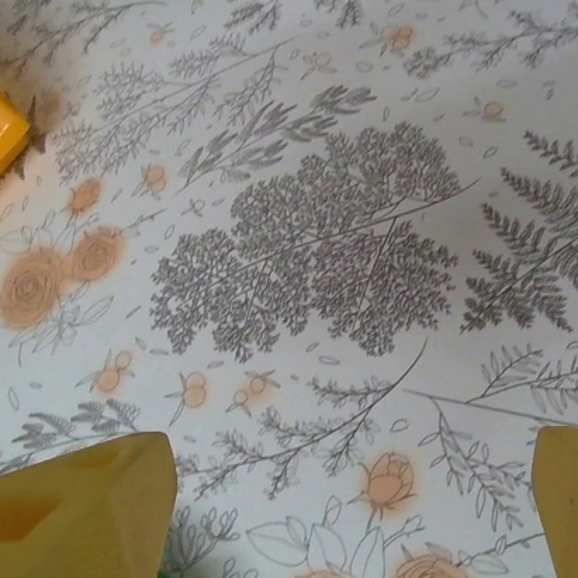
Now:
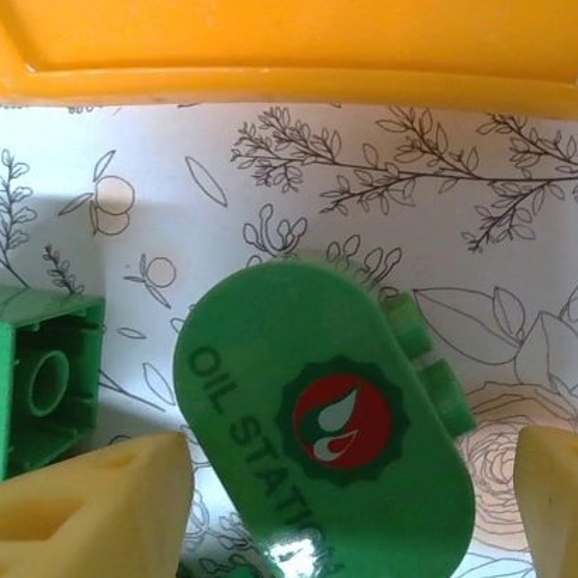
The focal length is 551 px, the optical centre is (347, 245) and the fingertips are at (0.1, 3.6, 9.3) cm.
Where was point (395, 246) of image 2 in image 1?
[233, 508]
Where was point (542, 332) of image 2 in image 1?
[316, 537]
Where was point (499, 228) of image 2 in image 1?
[281, 482]
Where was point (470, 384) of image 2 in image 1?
out of view
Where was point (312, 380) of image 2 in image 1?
out of view
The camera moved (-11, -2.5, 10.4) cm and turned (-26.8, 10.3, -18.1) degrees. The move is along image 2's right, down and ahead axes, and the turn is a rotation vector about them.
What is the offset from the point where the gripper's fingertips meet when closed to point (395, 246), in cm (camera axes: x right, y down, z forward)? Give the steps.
Match in image 1: (233, 508)
Lens distortion: small
Corrected for the turn = (233, 508) rotated by (26.8, -10.3, 18.1) degrees = (104, 182)
Disparity in x = 104 - 395 = -291 px
Pixels from centre = 104 - 347 = -243 px
Depth = (focal length * move right - pixels from centre * move ahead) / disparity = (551 * (-11) - (-243) * 10.4) / (-291) = (-6061 - (-2527.2)) / (-291) = -3533.8 / (-291) = 12.1 cm
Right of the camera = (x - centre x) * depth / focal length = (395 - 347) * 12.1 / 551 = 1.1 cm
Down from the camera = (y - centre y) * depth / focal length = (246 - 245) * 12.1 / 551 = 0.0 cm
From the fingertips = (right, down, depth) - fingertips = (1.1, 0.0, 12.1) - (0.1, 3.6, 9.3) = (1.0, -3.6, 2.8) cm
Would the fingertips close on that exact spot? no
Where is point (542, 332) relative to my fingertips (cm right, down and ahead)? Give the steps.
Match in image 1: (316, 537)
Lens distortion: small
Corrected for the turn = (316, 537) rotated by (26.8, -10.3, 18.1) degrees = (179, 227)
Disparity in x = 179 - 542 = -363 px
Pixels from centre = 179 - 347 = -168 px
Depth = (focal length * move right - pixels from centre * move ahead) / disparity = (551 * (-11) - (-168) * 10.4) / (-363) = (-6061 - (-1747.2)) / (-363) = -4313.8 / (-363) = 11.9 cm
Right of the camera = (x - centre x) * depth / focal length = (542 - 347) * 11.9 / 551 = 4.2 cm
Down from the camera = (y - centre y) * depth / focal length = (332 - 245) * 11.9 / 551 = 1.9 cm
From the fingertips = (right, down, depth) - fingertips = (4.2, 1.9, 11.9) - (0.1, 3.6, 9.3) = (4.1, -1.7, 2.6) cm
Would the fingertips close on that exact spot? no
